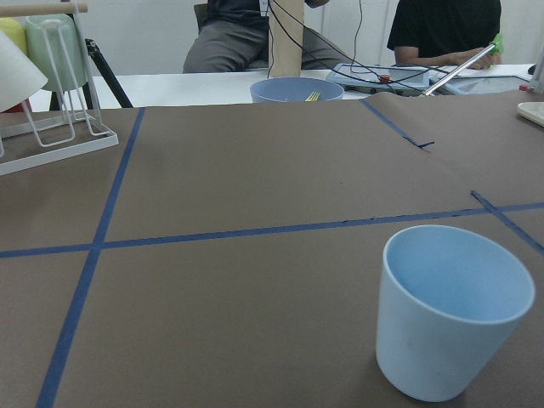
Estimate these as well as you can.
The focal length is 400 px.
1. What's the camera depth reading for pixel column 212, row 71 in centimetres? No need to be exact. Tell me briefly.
About 136 cm.
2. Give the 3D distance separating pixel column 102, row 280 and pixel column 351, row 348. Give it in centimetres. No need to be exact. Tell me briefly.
roughly 20 cm
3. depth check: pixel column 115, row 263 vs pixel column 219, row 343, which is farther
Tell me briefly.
Pixel column 115, row 263 is farther.
